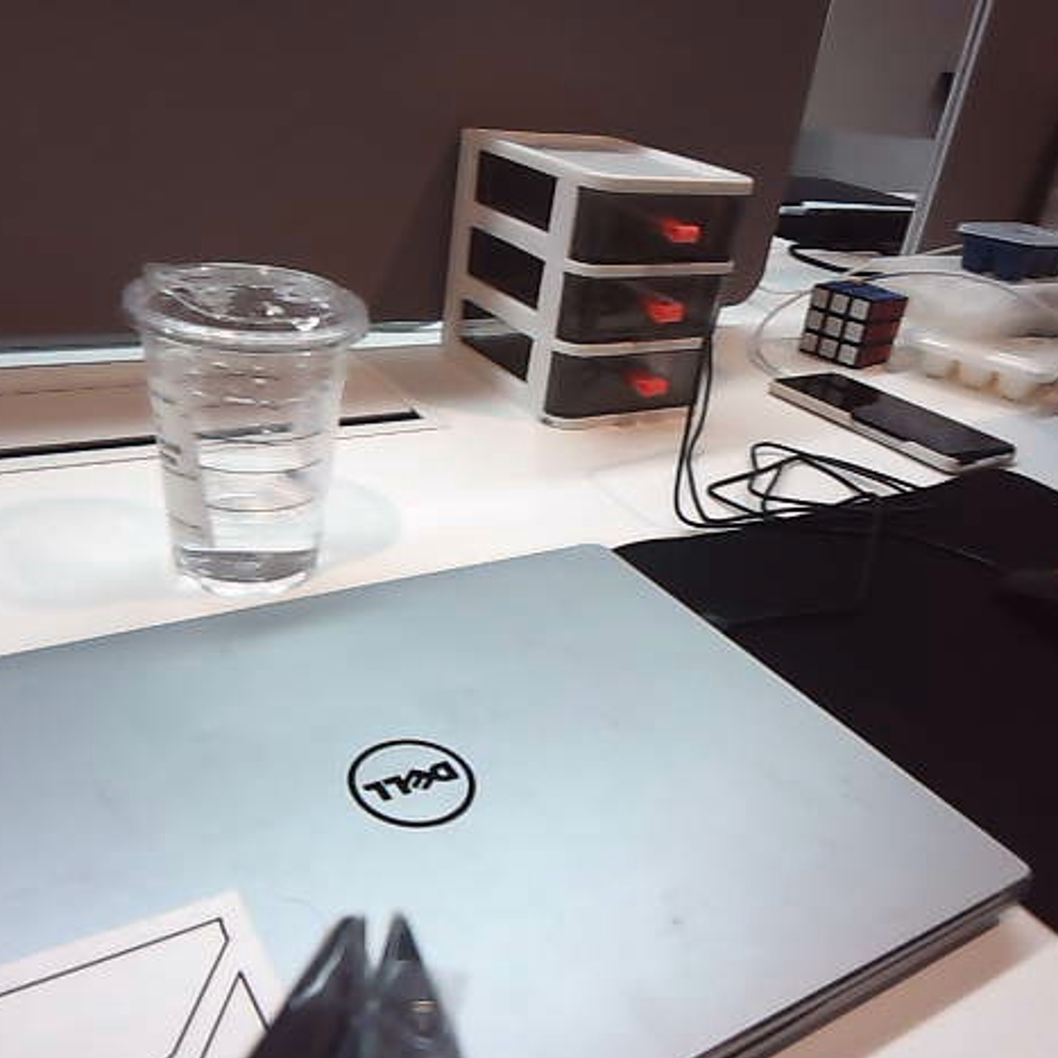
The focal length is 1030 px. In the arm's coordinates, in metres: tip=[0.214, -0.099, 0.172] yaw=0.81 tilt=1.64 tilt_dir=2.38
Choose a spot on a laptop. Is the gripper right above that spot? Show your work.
Laptop: pixel (411, 791)
Where the gripper would land: below the image
Error right in the image ≈ -0.001 m
Error up in the image ≈ 0.185 m
Image right, in the arm's axes = (cos(yaw), sin(yaw)) = (cos(0.81), sin(0.81)) = (0.689, 0.724)
Image up, in the arm's axes = (-sin(yaw), cos(yaw)) = (-0.724, 0.689)
Move = error right × image right + error up × image up = -0.001 × (0.689, 0.724) + 0.185 × (-0.724, 0.689) = (-0.135, 0.127) m
New position = tip + move = (0.214, -0.099) + (-0.135, 0.127) = (0.079, 0.028) m
Distance to move = √((-0.135)² + 0.127²) = 0.185 m
Lined up (within 0.02 m)? 0.185 ≥ 0.02, so no
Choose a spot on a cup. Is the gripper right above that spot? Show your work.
Cup: pixel (248, 429)
Where the gripper would land: below the image
Error right in the image ≈ -0.077 m
Error up in the image ≈ 0.312 m
Image right, in the arm's axes = (cos(yaw), sin(yaw)) = (cos(0.81), sin(0.81)) = (0.689, 0.724)
Image up, in the arm's axes = (-sin(yaw), cos(yaw)) = (-0.724, 0.689)
Move = error right × image right + error up × image up = -0.077 × (0.689, 0.724) + 0.312 × (-0.724, 0.689) = (-0.279, 0.159) m
New position = tip + move = (0.214, -0.099) + (-0.279, 0.159) = (-0.065, 0.060) m
Distance to move = √((-0.279)² + 0.159²) = 0.321 m
Lined up (within 0.02 m)? 0.321 ≥ 0.02, so no
